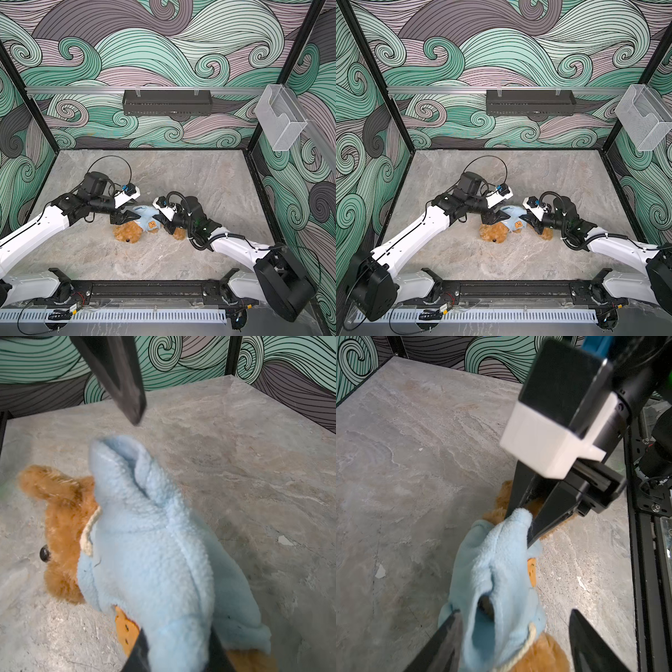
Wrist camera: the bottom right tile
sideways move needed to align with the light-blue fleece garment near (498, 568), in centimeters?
Left: 1.1 cm.

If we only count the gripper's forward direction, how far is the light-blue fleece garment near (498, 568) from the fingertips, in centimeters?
About 3.5 cm.

